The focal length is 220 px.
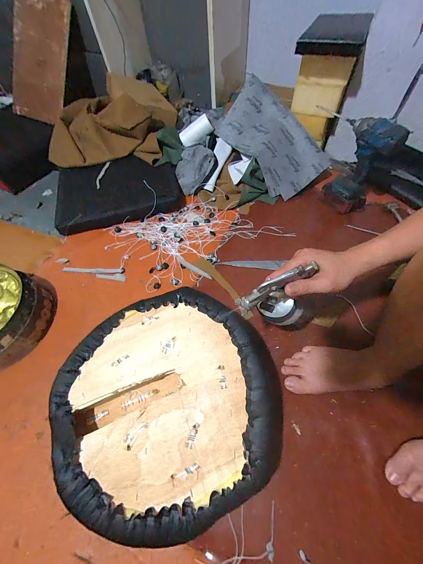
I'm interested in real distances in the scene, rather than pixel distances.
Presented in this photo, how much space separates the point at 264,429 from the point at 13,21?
5.331ft

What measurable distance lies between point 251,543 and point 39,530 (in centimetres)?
36.3

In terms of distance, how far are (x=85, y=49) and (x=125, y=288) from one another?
1075 mm

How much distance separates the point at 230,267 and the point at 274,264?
0.129m

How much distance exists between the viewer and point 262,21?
75.4 cm

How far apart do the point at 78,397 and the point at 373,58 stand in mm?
1091

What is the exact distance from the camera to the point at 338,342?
534mm

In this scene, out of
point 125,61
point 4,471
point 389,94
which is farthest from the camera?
point 125,61

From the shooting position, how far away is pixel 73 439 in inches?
14.68

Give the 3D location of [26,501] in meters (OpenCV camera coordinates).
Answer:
(-0.336, 0.399, 0.404)

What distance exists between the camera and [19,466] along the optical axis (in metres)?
0.434

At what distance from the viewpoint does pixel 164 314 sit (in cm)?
49.3

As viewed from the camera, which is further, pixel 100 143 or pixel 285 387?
pixel 100 143

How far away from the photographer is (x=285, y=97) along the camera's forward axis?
0.816 m

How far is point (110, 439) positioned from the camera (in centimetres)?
37.0

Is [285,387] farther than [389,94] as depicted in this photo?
No

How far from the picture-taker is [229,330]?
447 millimetres

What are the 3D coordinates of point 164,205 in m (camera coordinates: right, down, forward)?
(-0.163, -0.261, 0.761)

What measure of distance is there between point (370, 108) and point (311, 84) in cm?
20.6

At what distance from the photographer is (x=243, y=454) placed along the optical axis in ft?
1.187

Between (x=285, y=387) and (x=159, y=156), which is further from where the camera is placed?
(x=159, y=156)

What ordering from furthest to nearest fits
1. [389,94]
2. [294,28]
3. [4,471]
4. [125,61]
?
[125,61] → [294,28] → [389,94] → [4,471]

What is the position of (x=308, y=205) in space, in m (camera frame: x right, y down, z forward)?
(0.333, -0.262, 0.760)
